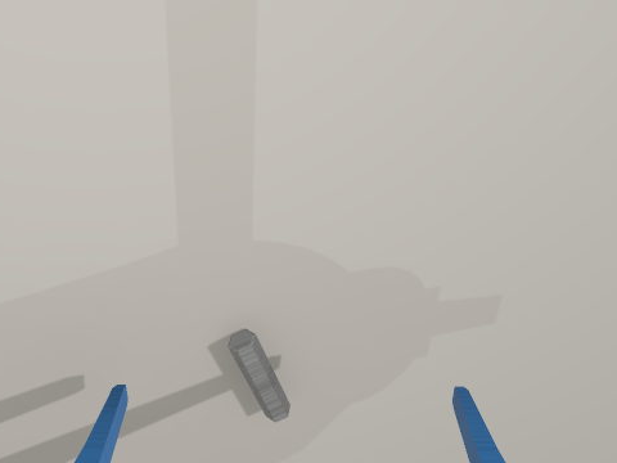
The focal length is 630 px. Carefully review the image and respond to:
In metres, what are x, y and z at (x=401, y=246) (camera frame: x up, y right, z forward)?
(-0.003, 0.022, 0.149)

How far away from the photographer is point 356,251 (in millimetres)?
145

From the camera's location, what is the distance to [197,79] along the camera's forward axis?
0.11m

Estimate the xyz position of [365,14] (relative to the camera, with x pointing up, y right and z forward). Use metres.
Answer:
(0.038, 0.010, 0.113)

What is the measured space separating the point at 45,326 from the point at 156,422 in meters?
0.04

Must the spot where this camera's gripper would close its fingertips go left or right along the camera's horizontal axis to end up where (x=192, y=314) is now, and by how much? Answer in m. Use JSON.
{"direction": "left", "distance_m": 0.022}

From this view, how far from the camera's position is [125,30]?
0.328 ft

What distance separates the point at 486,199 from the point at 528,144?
0.050 feet

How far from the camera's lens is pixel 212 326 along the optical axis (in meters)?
0.14

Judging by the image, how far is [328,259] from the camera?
0.470ft

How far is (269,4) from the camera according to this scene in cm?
10.6

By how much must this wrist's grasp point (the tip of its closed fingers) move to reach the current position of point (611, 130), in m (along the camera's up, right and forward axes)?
(0.057, 0.074, 0.017)

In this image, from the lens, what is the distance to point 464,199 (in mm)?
147

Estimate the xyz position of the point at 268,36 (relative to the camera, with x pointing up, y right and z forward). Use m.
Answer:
(0.034, -0.007, 0.109)

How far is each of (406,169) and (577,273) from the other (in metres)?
0.07

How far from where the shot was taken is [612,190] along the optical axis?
16.3 cm

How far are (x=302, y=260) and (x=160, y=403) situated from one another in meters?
0.05

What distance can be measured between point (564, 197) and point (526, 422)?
0.303ft

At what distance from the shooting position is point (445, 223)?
0.490 feet

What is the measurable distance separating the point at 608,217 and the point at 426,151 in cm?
6.4
